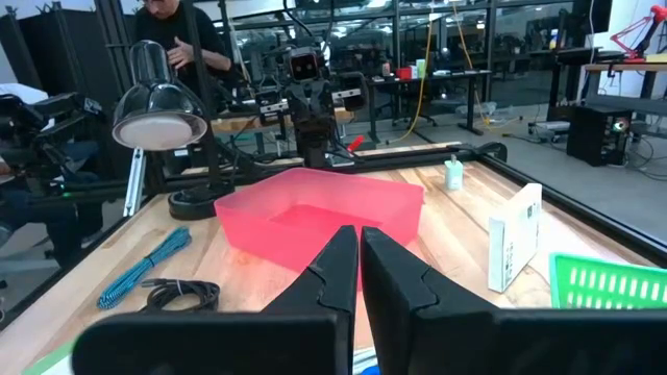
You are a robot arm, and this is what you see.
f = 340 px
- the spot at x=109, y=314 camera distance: 374 millimetres
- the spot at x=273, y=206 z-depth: 582 millimetres
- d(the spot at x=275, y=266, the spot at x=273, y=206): 159 millimetres
